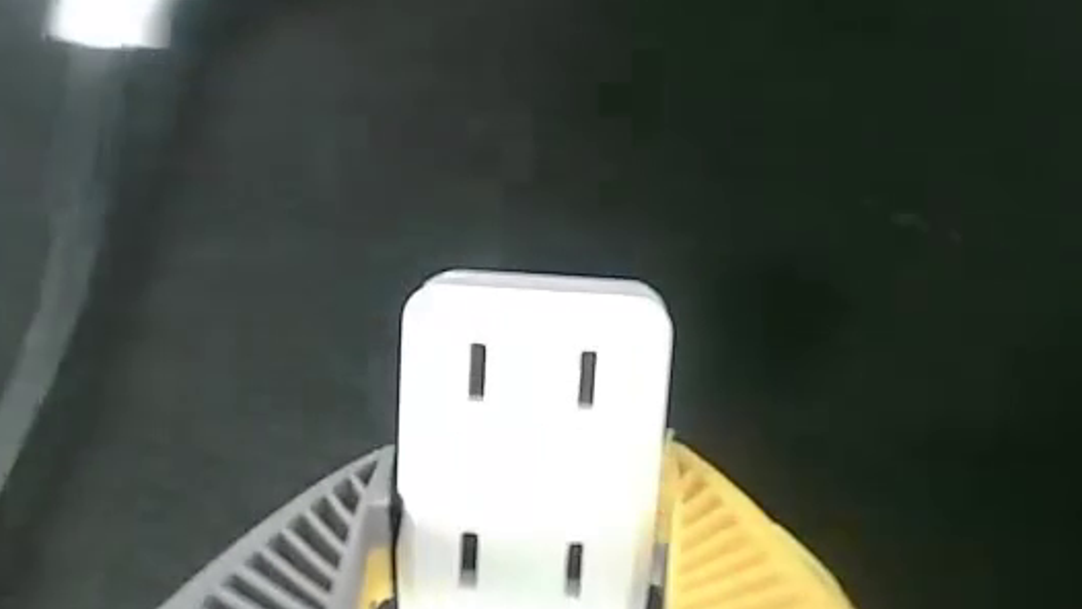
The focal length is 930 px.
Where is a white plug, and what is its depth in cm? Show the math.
Pixel: (533, 377)
Edge pixels: (401, 498), (654, 510)
Apparent size = √((654 − 401)² + (510 − 498)²) = 253 px
Actual size ≈ 3.0 cm
Distance = focal length × actual size / apparent size = 930 × 3.0 / 253 = 11.0 cm
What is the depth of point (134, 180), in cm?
14.3
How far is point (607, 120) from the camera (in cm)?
13.2
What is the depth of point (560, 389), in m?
0.110
